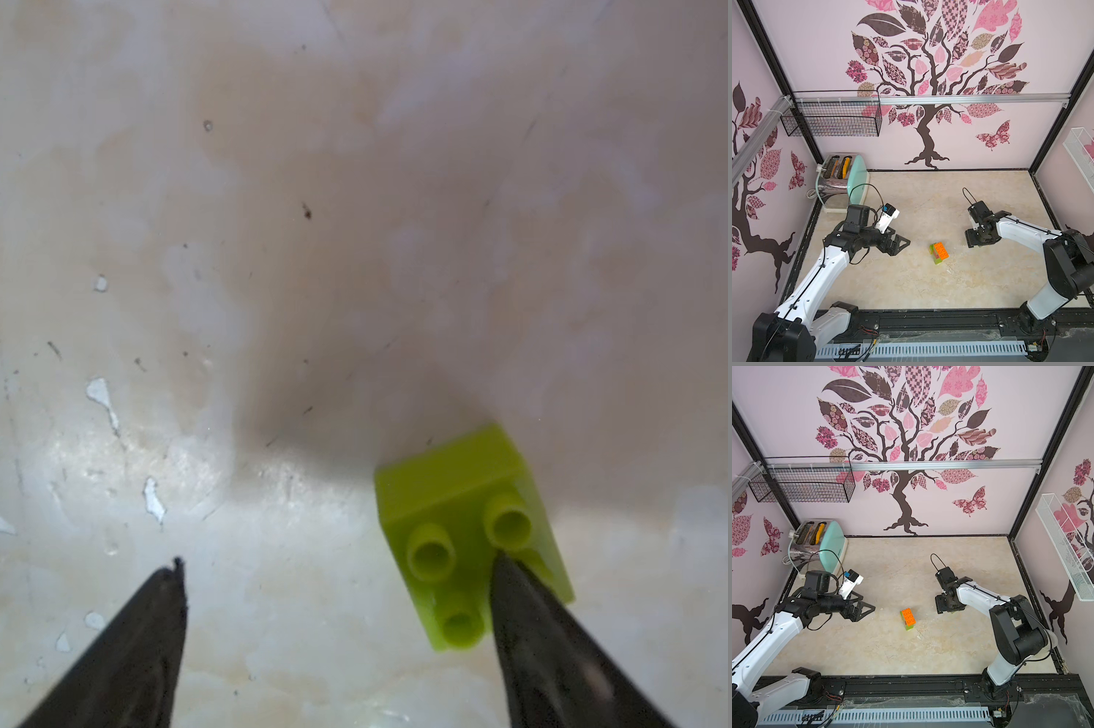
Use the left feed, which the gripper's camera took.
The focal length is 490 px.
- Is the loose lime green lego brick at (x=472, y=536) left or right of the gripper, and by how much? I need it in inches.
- Estimate: 1.1 inches right.
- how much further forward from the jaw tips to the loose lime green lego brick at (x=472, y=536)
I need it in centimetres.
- 0.9 centimetres in the pointing direction.
